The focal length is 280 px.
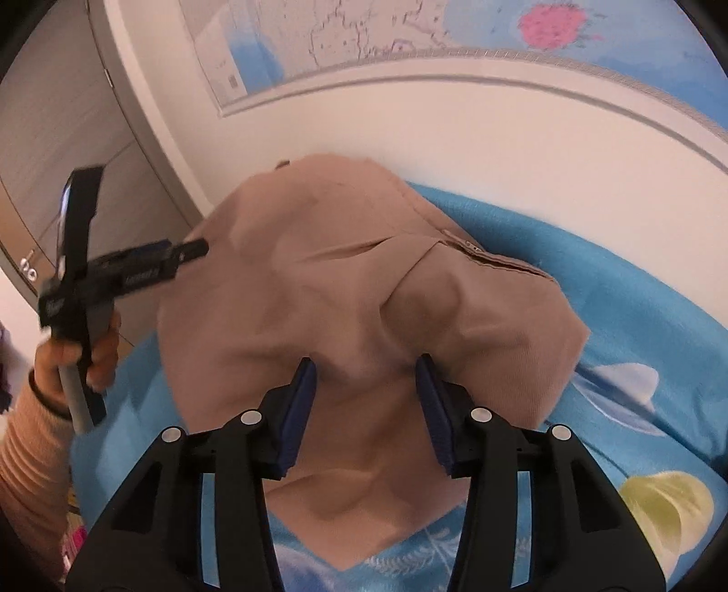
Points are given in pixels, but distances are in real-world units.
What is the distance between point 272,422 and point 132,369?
24.5 centimetres

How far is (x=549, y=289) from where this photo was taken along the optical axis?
103mm

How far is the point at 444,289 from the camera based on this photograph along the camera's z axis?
0.359 ft

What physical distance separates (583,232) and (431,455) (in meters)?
0.141

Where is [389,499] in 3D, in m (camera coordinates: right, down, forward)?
(0.008, 0.078, 0.086)

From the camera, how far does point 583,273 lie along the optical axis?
0.403 ft

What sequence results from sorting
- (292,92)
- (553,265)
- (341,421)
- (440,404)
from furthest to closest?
(292,92), (553,265), (341,421), (440,404)

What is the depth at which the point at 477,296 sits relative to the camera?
10.3cm

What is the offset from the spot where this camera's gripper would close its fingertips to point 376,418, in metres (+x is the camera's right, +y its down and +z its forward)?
(0.003, 0.013, -0.025)

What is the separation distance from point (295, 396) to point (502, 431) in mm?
66

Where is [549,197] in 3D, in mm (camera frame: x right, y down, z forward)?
(104, -56, 127)

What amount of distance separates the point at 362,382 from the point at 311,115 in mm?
250

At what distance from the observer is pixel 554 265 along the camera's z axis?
0.136 metres

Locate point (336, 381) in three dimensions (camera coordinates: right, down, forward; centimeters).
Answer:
(-1.3, 3.5, 11.1)

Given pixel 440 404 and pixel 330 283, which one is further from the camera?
pixel 330 283

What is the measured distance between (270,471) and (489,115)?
0.615ft

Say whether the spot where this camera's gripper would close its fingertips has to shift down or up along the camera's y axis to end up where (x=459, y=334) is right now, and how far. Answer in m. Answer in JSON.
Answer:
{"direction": "up", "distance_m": 0.022}

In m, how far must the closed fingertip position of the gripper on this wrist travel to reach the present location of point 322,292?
0.044

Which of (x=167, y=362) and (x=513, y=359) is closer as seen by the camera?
(x=513, y=359)

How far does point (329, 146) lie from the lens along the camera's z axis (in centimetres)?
25.0

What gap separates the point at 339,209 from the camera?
17.0 cm

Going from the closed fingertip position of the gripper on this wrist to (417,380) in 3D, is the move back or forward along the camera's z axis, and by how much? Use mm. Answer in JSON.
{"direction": "back", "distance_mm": 25}

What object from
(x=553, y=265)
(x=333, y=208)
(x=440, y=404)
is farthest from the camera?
(x=333, y=208)

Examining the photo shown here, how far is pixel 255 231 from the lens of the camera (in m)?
0.191

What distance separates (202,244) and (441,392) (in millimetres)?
204

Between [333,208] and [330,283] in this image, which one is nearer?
[330,283]

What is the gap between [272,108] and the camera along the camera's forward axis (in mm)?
258
